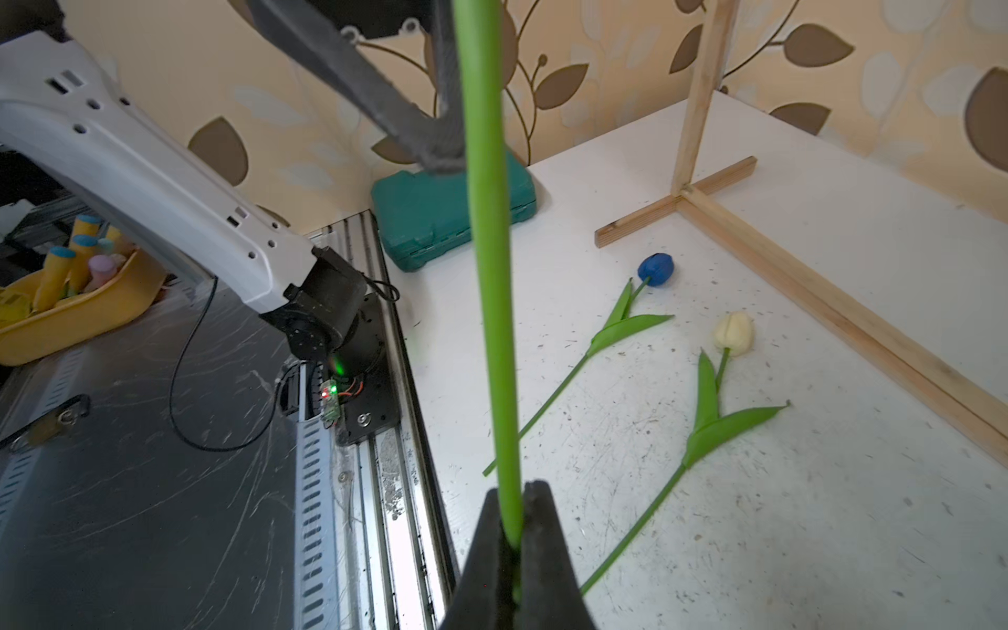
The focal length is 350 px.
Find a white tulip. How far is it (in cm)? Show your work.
Pixel: (736, 331)
Opposite edges: (733, 312), (733, 355)
Size in the image = 355 − 312 = 43 px
Actual size ≈ 4.3 cm
Distance from the camera = focal length × actual size / size in the image = 350 × 4.3 / 43 = 35.0 cm
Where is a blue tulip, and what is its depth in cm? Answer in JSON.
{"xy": [656, 270], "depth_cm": 42.2}
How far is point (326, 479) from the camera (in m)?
0.367
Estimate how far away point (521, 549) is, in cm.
7.4
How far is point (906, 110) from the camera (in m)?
0.454
